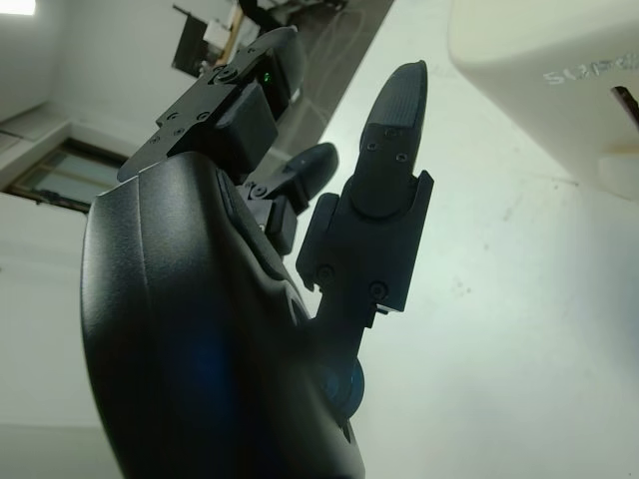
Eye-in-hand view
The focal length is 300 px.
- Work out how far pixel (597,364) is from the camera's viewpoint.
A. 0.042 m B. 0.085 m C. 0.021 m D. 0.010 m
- B
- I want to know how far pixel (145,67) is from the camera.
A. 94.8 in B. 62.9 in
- B
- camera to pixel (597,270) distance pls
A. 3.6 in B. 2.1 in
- A
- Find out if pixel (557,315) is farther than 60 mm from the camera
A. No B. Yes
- B
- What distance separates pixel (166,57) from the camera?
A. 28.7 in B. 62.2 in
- B
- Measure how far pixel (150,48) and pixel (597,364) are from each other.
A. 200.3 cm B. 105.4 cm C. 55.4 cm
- A
